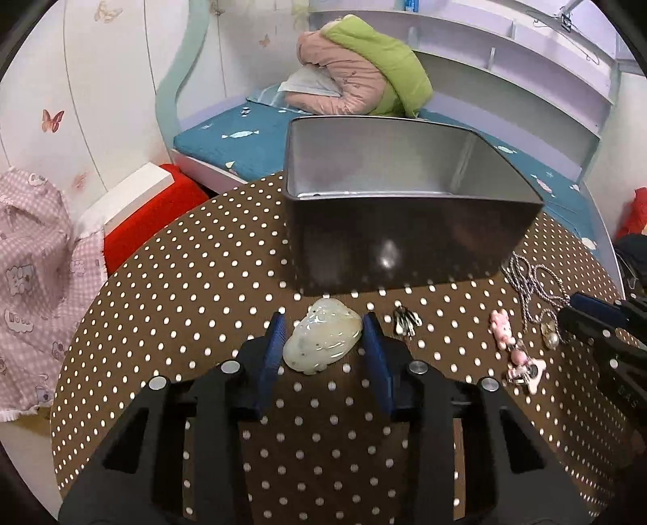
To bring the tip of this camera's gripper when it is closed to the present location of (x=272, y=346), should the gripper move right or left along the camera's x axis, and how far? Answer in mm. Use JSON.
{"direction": "left", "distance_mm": 20}

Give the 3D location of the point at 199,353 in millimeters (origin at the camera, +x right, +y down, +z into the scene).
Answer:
(-68, 51, 117)

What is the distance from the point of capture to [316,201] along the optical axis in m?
0.089

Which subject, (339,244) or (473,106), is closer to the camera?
(339,244)

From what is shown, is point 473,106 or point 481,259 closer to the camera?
point 481,259

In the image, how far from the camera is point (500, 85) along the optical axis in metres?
0.824

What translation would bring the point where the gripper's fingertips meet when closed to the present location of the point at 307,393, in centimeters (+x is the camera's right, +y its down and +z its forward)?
(-0.7, 2.9, -2.3)

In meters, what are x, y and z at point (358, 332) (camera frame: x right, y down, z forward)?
(0.017, 0.036, 0.120)

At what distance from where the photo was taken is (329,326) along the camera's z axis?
11.8cm

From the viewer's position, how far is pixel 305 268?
0.402ft

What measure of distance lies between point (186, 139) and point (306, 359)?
1.219 meters

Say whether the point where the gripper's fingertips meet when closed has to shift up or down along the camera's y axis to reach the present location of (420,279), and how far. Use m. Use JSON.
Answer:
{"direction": "up", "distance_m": 0.023}

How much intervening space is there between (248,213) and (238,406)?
0.153 meters

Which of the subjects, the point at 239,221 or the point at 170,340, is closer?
the point at 170,340

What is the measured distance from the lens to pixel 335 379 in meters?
0.111

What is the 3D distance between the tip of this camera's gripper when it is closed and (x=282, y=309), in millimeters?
25

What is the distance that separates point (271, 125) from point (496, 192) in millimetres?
1068

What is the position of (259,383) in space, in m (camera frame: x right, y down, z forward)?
(-0.021, 0.040, 0.071)

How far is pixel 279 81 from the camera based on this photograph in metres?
1.293

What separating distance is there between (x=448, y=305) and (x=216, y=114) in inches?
57.36

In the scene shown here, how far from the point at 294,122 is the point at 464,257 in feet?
0.435

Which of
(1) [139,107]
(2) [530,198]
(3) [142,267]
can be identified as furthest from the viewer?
(1) [139,107]

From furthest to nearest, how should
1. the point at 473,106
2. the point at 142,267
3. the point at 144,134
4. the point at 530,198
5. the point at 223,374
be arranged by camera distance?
the point at 473,106
the point at 144,134
the point at 142,267
the point at 530,198
the point at 223,374

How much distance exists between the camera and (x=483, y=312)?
13.1cm

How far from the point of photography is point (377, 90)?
873 millimetres

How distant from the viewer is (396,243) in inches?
4.38

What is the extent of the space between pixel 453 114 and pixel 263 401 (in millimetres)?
1623
